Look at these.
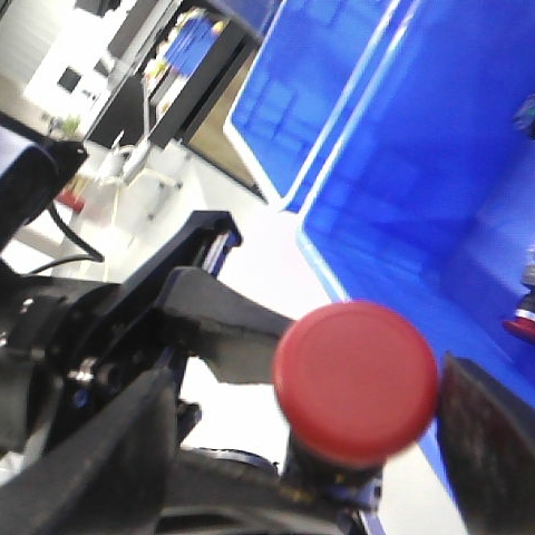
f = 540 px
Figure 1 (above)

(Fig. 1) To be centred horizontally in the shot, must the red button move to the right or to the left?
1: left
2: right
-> 1
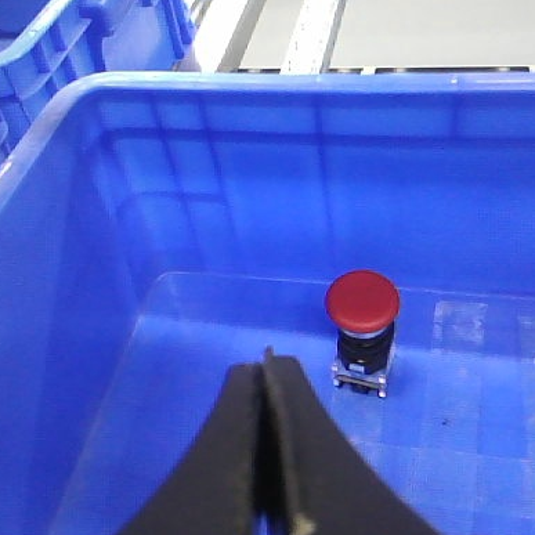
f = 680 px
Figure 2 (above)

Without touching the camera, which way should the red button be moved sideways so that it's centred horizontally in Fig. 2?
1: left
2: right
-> 1
